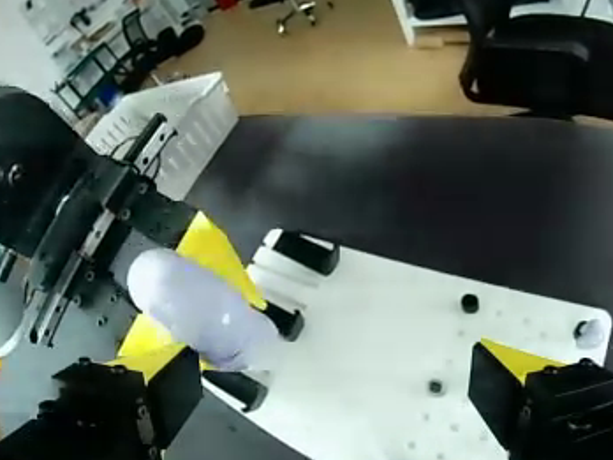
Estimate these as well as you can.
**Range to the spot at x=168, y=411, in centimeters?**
~8.2 centimeters.

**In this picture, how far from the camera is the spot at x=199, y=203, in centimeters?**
~45.9 centimeters.

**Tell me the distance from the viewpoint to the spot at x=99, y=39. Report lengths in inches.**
~130.2 inches.

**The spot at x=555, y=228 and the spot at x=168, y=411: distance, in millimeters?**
~272 millimeters.

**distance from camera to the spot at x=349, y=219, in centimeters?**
~33.3 centimeters.

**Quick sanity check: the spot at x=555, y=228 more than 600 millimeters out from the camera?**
No.

